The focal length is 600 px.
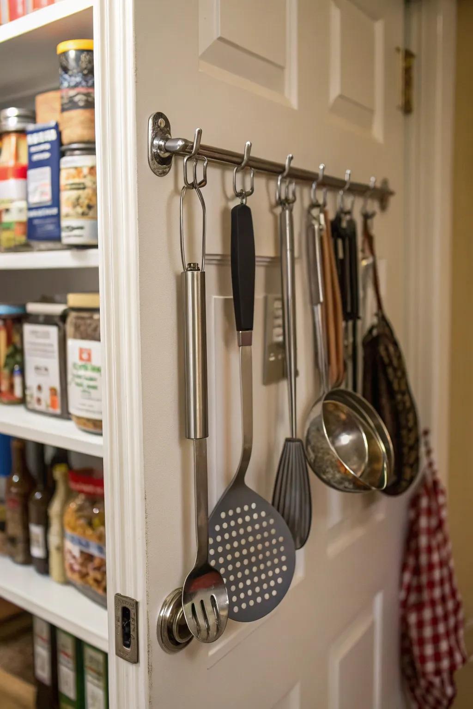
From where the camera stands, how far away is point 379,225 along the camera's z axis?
116 centimetres

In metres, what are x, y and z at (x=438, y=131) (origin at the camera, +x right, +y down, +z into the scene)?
(0.42, -0.46, 1.24)

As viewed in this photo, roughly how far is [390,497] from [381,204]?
594 millimetres

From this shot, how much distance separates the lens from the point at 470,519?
4.59 feet

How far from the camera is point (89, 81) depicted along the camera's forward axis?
78 centimetres

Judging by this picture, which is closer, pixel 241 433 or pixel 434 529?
pixel 241 433

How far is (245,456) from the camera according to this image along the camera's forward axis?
0.77m

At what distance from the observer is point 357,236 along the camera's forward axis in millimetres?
1100

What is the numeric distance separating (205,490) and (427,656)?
2.69 ft

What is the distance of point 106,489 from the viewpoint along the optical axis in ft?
2.33

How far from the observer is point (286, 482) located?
852 mm

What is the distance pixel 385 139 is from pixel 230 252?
57cm

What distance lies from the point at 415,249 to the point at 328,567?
2.26ft

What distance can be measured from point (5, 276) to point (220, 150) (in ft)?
2.37

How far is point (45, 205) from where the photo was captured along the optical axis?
855 millimetres

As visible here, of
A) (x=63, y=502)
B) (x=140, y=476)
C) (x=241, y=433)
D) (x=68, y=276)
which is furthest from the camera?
(x=68, y=276)

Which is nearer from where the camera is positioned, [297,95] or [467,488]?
[297,95]

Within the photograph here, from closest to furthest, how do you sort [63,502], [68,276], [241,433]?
1. [241,433]
2. [63,502]
3. [68,276]

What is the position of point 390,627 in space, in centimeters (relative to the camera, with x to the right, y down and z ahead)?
(33, 58, 127)

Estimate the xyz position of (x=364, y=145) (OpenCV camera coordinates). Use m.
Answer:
(0.23, -0.38, 1.09)

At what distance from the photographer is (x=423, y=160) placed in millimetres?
1254

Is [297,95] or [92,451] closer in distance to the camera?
[92,451]

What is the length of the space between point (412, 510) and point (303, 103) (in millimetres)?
877
